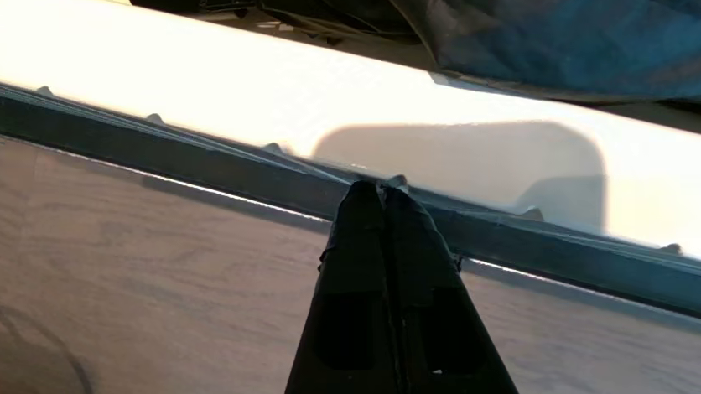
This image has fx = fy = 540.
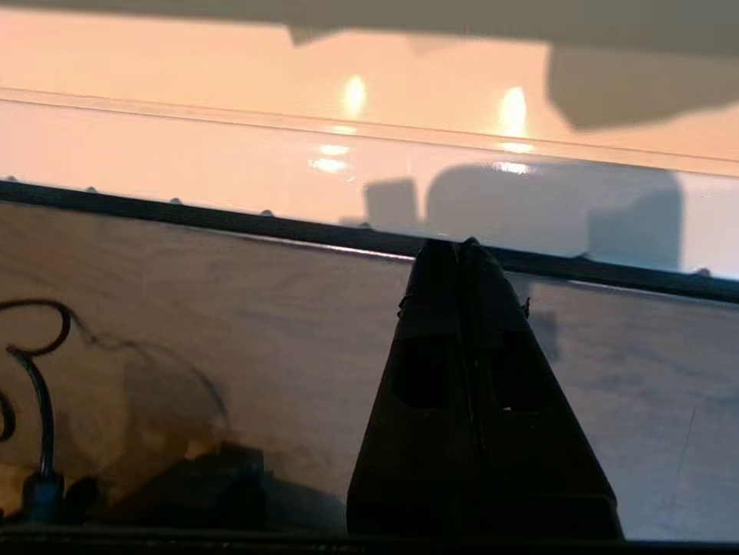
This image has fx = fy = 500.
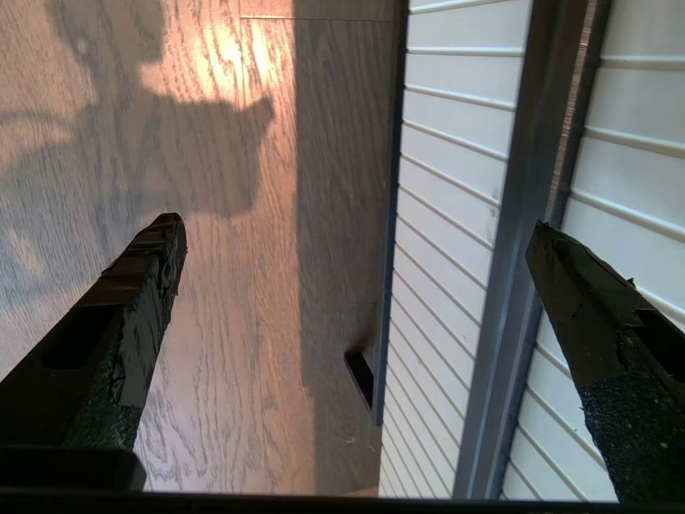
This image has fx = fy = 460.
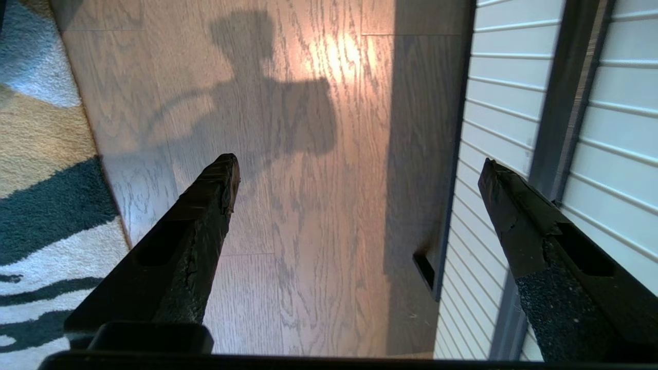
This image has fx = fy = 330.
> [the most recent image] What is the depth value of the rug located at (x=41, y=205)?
17.8 inches.
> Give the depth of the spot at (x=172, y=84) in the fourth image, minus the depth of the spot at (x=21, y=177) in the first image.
-4.8 inches.
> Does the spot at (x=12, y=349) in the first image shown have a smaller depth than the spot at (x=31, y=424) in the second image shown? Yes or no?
Yes.
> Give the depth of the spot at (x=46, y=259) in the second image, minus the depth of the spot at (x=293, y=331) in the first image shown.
4.6 inches.
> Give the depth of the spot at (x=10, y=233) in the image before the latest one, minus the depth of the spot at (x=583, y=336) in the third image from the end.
-5.1 inches.
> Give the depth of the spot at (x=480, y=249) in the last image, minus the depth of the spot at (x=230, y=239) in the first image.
-7.8 inches.
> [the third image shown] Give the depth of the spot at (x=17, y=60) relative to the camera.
12.5 inches.
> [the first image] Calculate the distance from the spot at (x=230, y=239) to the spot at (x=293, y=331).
4.3 inches.
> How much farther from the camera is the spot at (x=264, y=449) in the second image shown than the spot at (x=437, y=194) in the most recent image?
3.3 inches.
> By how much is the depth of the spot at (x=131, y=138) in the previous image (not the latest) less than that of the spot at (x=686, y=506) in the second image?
4.6 inches.
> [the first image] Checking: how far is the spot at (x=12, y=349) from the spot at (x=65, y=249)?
4.9 inches.
